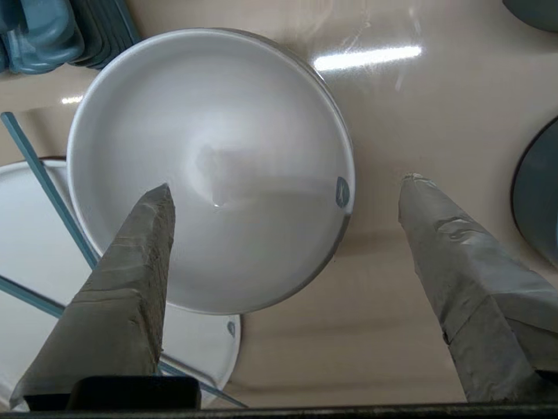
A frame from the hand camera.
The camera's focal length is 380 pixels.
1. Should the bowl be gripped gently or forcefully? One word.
Gently
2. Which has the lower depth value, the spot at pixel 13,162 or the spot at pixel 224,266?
The spot at pixel 224,266.
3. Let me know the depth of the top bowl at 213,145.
Approx. 18.5 cm.
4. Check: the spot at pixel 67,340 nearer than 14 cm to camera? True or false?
True.
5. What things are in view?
A white bowl, a white plate-like dish beneath it, thin blue-grey rods, blue-grey items at the top left, dark rounded objects at the right, and two tape-wrapped gripper fingers are in view on a shiny beige surface.
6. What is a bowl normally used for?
It is normally used to hold or serve food.
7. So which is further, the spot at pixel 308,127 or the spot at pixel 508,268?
The spot at pixel 308,127.
